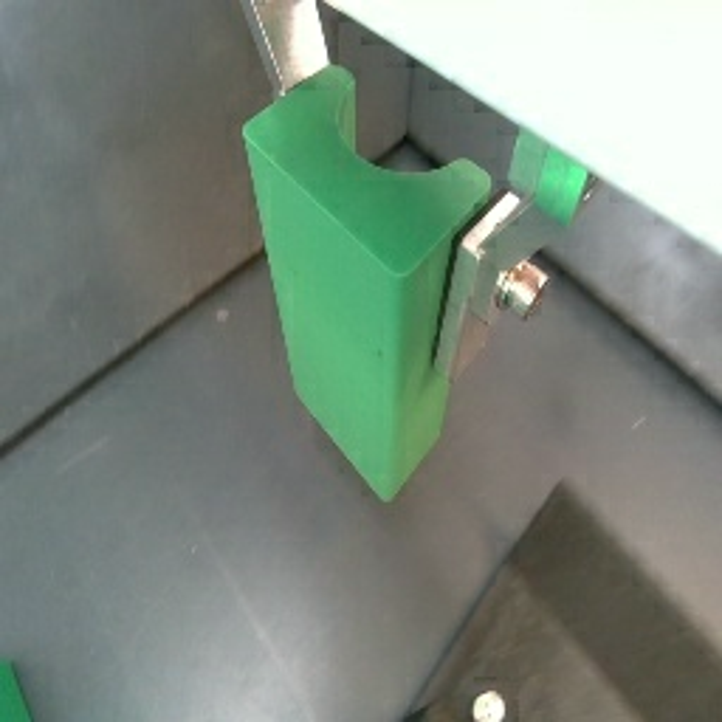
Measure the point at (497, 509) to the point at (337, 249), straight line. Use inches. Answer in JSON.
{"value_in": 6.2}
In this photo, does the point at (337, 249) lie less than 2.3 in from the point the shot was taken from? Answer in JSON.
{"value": false}
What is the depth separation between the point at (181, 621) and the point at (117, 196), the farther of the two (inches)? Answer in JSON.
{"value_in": 1.7}
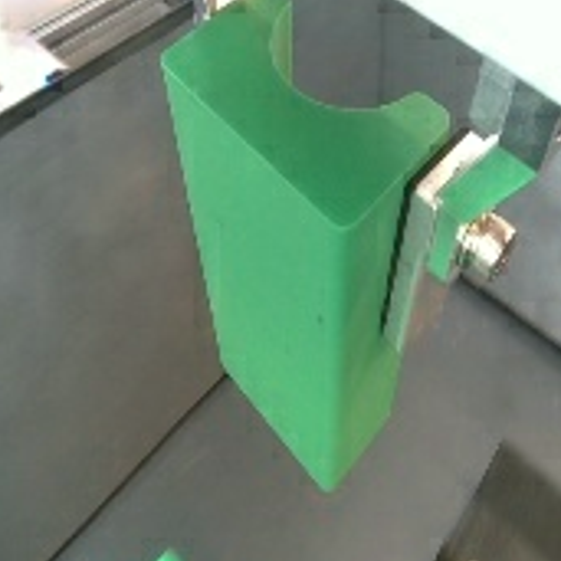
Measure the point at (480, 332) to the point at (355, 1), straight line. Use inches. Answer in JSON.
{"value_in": 11.2}
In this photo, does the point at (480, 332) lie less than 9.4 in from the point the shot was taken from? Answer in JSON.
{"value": false}
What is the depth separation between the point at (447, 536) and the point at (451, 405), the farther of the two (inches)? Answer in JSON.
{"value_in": 2.4}
